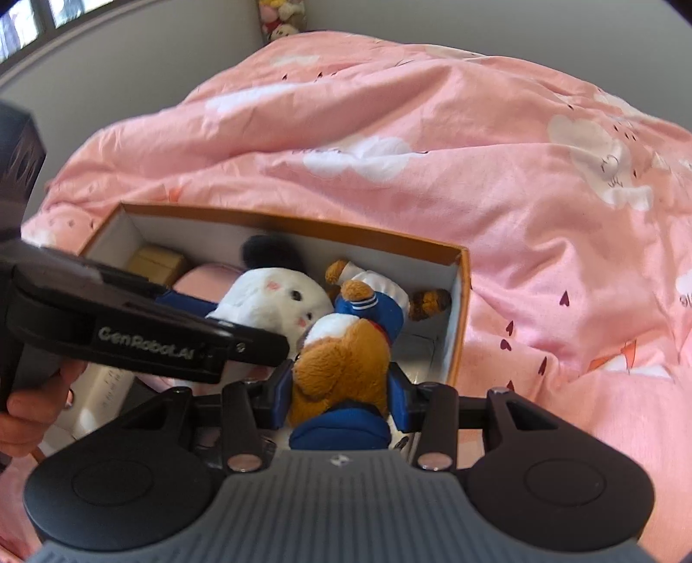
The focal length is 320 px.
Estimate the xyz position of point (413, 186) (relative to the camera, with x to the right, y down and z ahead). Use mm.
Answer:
(70, -101, 293)

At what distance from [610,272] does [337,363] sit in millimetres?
321

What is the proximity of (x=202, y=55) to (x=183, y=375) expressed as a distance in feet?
5.884

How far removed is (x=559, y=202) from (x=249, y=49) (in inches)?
77.19

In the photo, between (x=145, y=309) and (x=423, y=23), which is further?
(x=423, y=23)

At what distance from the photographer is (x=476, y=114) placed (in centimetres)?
31.9

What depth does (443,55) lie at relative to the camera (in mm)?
587

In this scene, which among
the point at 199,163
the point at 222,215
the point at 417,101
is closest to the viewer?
the point at 222,215

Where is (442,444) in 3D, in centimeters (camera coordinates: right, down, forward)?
(2.2, 3.3, 6.2)

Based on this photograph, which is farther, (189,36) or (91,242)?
(189,36)

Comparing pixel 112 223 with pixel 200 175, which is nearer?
pixel 112 223

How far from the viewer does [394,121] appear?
35.3cm

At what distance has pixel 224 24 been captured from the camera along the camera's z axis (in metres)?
1.224

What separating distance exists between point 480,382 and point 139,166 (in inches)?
20.62

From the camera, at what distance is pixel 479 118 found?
0.319 meters

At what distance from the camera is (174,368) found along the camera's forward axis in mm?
109

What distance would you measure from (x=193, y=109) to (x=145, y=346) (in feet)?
1.587

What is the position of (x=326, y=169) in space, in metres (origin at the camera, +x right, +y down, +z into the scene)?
(-0.015, -0.132, 0.334)

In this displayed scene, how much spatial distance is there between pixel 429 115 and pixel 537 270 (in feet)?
0.698

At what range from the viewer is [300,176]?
35.2cm

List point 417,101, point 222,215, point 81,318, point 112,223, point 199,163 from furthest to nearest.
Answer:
point 199,163, point 417,101, point 112,223, point 222,215, point 81,318

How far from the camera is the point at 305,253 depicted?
0.217m

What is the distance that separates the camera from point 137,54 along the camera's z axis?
92.0 centimetres
